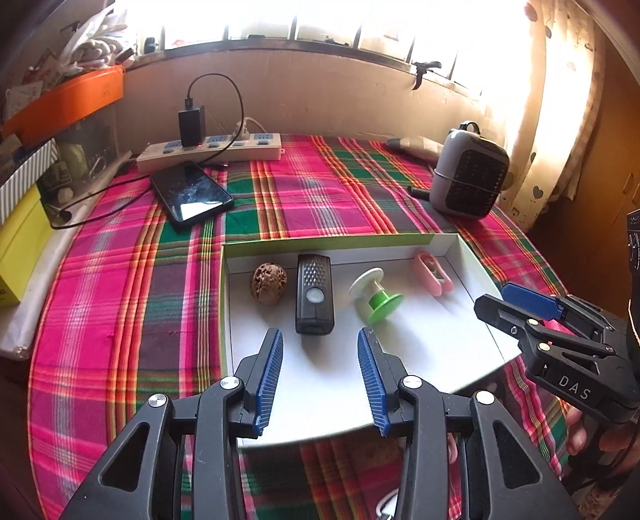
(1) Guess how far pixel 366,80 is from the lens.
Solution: Close to 450 mm.
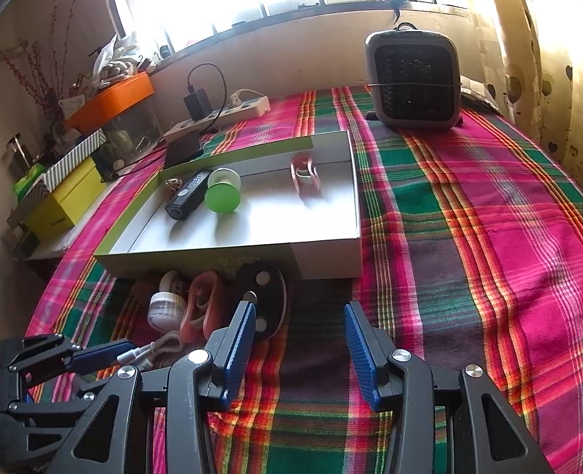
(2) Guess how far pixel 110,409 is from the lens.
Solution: Close to 48 mm.
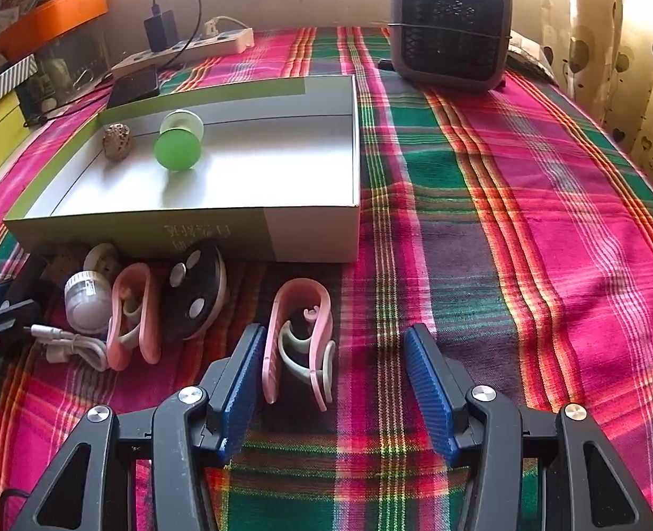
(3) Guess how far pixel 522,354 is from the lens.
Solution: Close to 115 mm.
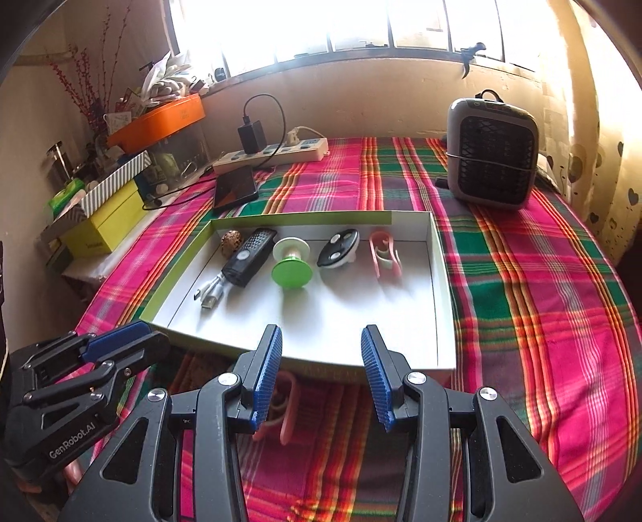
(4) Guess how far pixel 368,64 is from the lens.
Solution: Close to 400 mm.
